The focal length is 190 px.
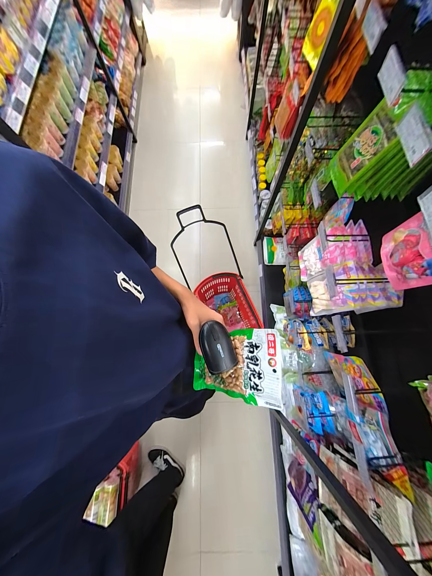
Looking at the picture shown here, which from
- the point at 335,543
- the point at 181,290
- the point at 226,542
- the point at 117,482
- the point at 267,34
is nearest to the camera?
the point at 181,290

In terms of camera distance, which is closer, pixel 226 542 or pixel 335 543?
pixel 335 543

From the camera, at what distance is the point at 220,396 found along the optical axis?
135.1cm

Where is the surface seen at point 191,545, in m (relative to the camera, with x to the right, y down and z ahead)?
(-0.142, 1.463, 1.074)

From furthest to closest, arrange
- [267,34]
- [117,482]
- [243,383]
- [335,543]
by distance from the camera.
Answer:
[267,34] > [117,482] > [335,543] > [243,383]

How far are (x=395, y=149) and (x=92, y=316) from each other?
2.433ft

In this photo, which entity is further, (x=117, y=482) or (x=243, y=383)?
(x=117, y=482)

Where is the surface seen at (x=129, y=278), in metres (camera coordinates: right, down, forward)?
(-0.134, -0.015, 0.292)

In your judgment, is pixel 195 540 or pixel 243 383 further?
pixel 195 540

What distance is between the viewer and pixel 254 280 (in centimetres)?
158.2

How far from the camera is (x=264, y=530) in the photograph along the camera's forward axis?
1106 millimetres

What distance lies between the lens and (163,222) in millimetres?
1746

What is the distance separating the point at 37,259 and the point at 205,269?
5.274 ft

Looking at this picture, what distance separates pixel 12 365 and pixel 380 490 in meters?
0.88

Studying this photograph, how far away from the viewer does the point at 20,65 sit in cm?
79.7

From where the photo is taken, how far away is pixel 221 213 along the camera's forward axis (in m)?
1.72

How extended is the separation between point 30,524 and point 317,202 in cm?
90.1

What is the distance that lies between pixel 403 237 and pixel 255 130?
163.2cm

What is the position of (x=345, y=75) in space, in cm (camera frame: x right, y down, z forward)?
(44.9, -73.7, 65.8)

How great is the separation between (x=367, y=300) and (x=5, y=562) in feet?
2.85

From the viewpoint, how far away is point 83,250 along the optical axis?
0.22m

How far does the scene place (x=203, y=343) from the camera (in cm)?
37.5

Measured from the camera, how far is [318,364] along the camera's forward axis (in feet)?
3.62
